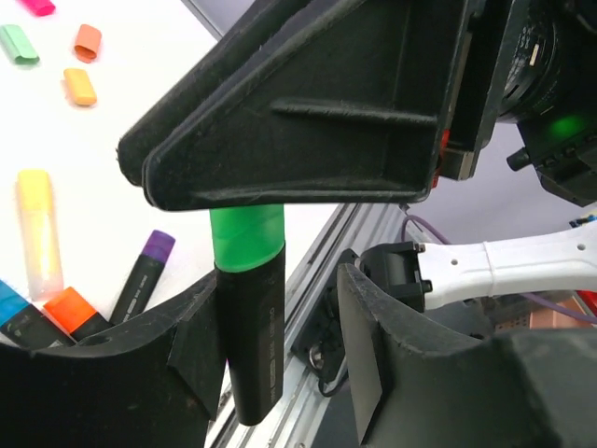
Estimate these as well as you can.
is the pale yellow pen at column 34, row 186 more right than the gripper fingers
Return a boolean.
False
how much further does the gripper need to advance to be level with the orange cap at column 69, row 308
6.0 cm.
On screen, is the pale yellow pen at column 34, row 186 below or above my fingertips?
Above.
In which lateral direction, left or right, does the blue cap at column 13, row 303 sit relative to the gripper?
Left.
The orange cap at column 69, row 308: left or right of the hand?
Left.
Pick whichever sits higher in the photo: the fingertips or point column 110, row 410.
The fingertips.
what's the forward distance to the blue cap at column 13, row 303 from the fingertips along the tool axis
5.3 cm.
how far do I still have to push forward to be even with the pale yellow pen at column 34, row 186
15.4 cm.
